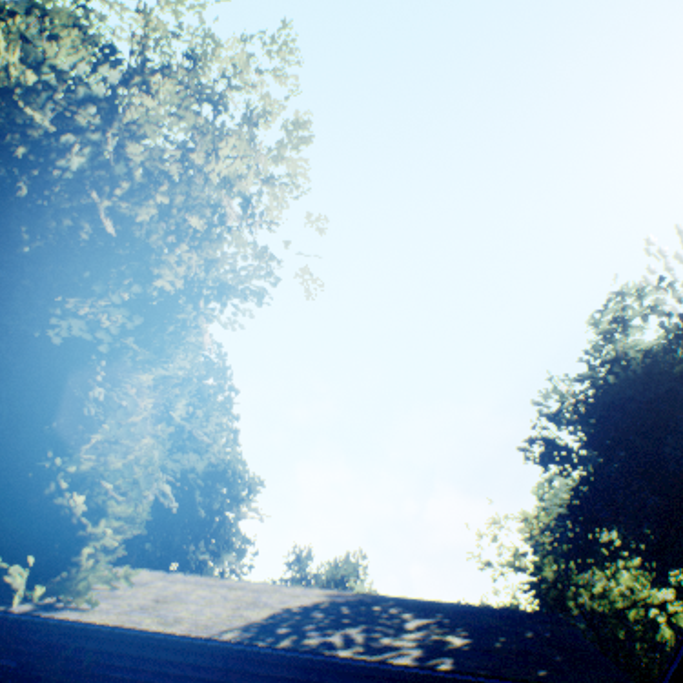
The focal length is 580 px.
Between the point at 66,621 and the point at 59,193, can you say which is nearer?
the point at 59,193

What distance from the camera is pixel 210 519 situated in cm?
2969

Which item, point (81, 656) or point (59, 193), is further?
point (81, 656)

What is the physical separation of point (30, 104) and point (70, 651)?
445 inches

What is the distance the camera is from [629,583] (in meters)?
49.3

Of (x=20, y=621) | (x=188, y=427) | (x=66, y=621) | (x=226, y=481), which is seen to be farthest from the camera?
(x=226, y=481)

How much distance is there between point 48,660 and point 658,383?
28.5 m

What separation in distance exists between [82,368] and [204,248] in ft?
15.1

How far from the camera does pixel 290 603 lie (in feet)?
49.8

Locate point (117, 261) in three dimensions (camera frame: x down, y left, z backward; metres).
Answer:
(-1.72, 4.85, -11.96)

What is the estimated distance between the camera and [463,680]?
10.9 metres

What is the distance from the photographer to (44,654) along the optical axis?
12327 millimetres

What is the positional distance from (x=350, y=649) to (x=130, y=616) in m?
4.91

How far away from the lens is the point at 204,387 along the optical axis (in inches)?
1017

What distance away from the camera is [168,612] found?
42.6ft

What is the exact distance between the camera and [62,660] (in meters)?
12.2

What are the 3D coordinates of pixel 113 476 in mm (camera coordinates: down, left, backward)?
(3871, 6587, -15927)

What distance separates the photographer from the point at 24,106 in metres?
9.12

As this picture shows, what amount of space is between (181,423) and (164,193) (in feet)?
58.0

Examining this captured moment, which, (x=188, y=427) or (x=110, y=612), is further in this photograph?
(x=188, y=427)

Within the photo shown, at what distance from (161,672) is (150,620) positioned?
118 cm

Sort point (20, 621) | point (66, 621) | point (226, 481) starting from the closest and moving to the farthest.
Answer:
point (66, 621) → point (20, 621) → point (226, 481)

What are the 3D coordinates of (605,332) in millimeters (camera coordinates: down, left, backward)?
(-489, -14553, -35336)
